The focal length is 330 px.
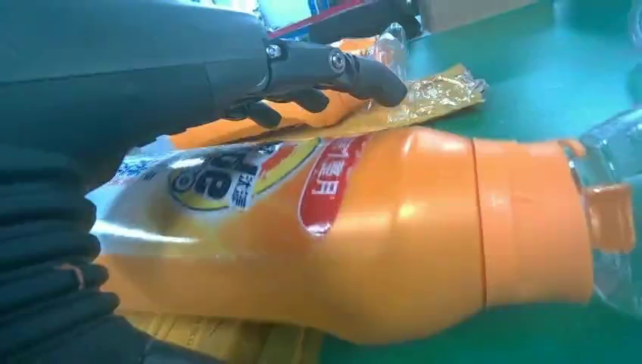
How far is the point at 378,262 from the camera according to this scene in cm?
8.8

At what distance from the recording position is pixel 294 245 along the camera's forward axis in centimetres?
9.7

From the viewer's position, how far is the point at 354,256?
0.090 metres

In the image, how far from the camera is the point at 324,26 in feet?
2.332

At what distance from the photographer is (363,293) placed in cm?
9.1

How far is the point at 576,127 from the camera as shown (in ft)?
0.637

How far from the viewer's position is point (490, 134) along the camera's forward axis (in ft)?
0.728
